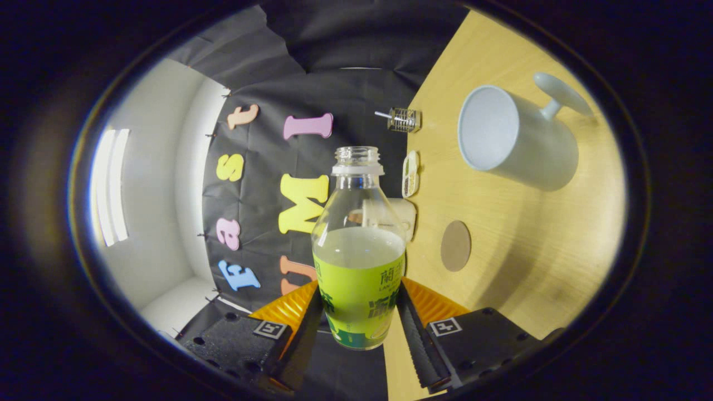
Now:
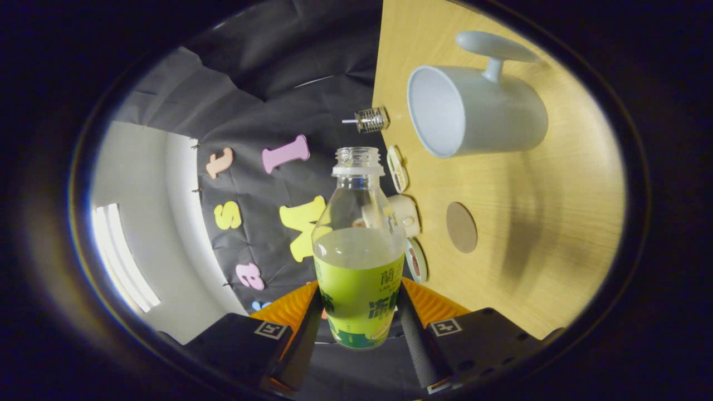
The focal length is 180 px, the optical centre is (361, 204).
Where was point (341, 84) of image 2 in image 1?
[386, 79]
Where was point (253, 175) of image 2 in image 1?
[269, 136]
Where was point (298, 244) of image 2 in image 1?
[288, 215]
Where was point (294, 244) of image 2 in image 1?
[284, 214]
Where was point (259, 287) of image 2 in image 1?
[233, 247]
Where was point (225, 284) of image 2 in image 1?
[200, 234]
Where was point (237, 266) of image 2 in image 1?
[219, 219]
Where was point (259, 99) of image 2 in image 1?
[303, 69]
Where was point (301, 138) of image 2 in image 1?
[328, 116]
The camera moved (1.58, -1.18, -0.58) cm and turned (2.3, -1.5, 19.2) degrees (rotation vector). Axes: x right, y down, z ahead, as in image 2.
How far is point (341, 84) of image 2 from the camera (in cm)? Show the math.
In image 1: (386, 79)
Lens distortion: too large to triangulate
Depth by eye ≈ 76.2 cm
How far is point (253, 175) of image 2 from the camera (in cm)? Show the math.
In image 1: (269, 136)
Lens distortion: too large to triangulate
Depth by eye ≈ 84.5 cm
